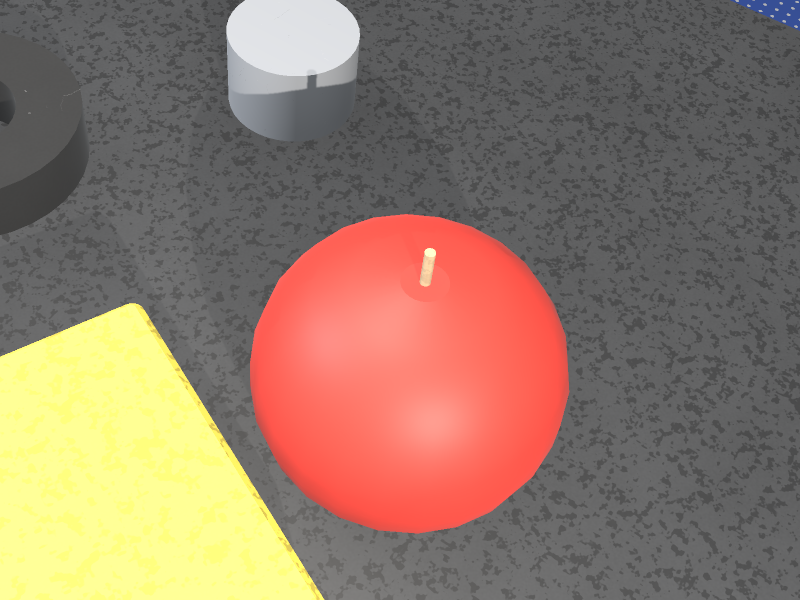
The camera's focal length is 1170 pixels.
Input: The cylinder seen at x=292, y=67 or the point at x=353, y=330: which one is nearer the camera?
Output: The point at x=353, y=330
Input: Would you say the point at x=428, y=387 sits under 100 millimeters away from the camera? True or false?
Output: False
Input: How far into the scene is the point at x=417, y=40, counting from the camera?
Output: 416 millimeters
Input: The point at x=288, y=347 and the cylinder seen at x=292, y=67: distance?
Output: 130 millimeters
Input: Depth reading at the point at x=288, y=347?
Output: 261 millimeters
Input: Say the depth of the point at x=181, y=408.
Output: 280 millimeters
